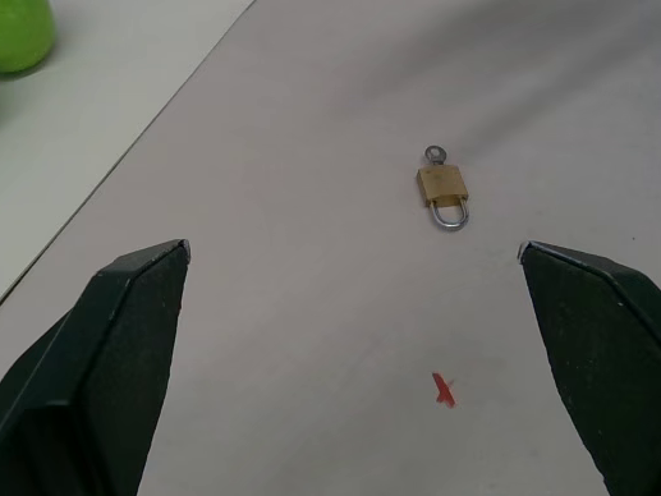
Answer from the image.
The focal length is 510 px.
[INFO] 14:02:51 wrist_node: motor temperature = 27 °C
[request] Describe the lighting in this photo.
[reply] The lighting is soft and somewhat dim, with faint, blurry shadows on the pale surface.
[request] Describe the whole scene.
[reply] Two dark gripper fingers reach in from the left and right edges over a pale, plain surface. A brass padlock with a key inserted lies in the upper right area, with a small red mark below it. In the upper left, a diagonal edge separates off a whitish surface with part of a bright green object on it.
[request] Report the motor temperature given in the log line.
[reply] 27 °C
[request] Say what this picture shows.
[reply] A small brass padlock with a key in it lies on a pale surface near a red mark, between two dark gripper fingers.
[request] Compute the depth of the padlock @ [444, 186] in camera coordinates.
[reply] 26.5 centimetres.
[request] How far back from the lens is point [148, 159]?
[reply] 29.2 centimetres.
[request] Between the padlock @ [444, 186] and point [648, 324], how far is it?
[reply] 20.1 centimetres.
